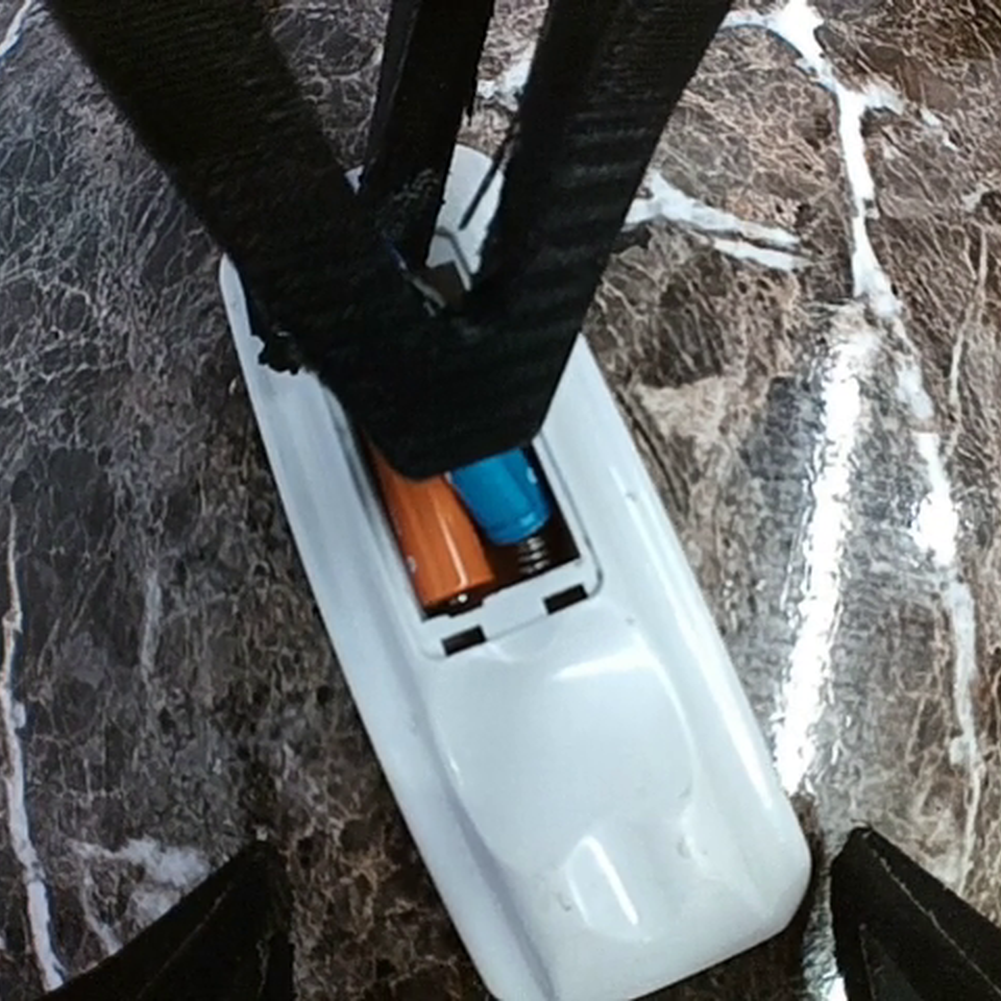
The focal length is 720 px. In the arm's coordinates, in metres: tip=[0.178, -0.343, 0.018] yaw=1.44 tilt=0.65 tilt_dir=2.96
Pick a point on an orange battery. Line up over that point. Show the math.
Orange battery: pixel (436, 536)
Going straight down, the gripper lands at: (565, 882)
Error right in the picture ≈ -0.016 m
Error up in the picture ≈ 0.047 m
Picture right, in the arm's axes = (cos(yaw), sin(yaw)) = (cos(1.44), sin(1.44)) = (0.130, 0.991)
Picture up, in the arm's axes = (-sin(yaw), cos(yaw)) = (-0.991, 0.130)
Move = error right · picture right + error up · picture up = -0.016 · (0.130, 0.991) + 0.047 · (-0.991, 0.130) = (-0.049, -0.010) m
New position = tip + move = (0.178, -0.343) + (-0.049, -0.010) = (0.129, -0.353) m
Distance to move = √((-0.049)² + (-0.010)²) = 0.050 m
Lined up before moving (within 0.02 m)? 0.050 ≥ 0.02, so no
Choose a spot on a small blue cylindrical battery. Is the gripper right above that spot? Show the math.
Small blue cylindrical battery: pixel (503, 491)
Going straight down, the gripper lands at: (565, 882)
Error right in the picture ≈ -0.008 m
Error up in the picture ≈ 0.052 m
Picture right, in the arm's axes = (cos(yaw), sin(yaw)) = (cos(1.44), sin(1.44)) = (0.130, 0.991)
Picture up, in the arm's axes = (-sin(yaw), cos(yaw)) = (-0.991, 0.130)
Move = error right · picture right + error up · picture up = -0.008 · (0.130, 0.991) + 0.052 · (-0.991, 0.130) = (-0.053, -0.001) m
New position = tip + move = (0.178, -0.343) + (-0.053, -0.001) = (0.125, -0.344) m
Distance to move = √((-0.053)² + (-0.001)²) = 0.053 m
Lined up (within 0.02 m)? 0.053 ≥ 0.02, so no
